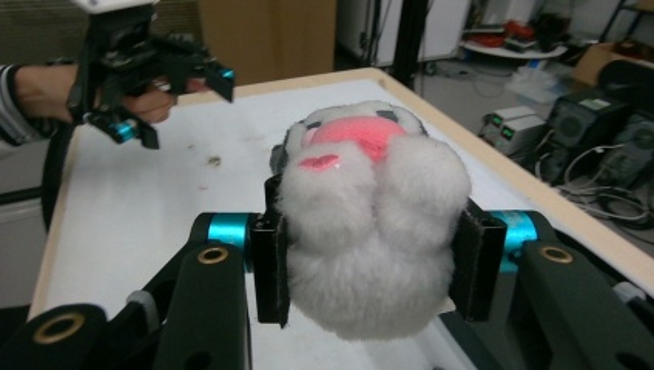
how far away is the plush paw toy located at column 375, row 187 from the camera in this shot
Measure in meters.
approximately 0.083 m
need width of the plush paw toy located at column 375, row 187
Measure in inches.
approximately 1.7 in
